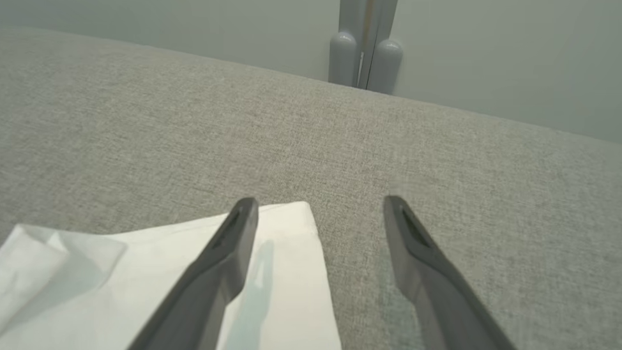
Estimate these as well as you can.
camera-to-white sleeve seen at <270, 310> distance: 0.118 metres
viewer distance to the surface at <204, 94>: 0.198 metres
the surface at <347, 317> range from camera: 0.119 metres
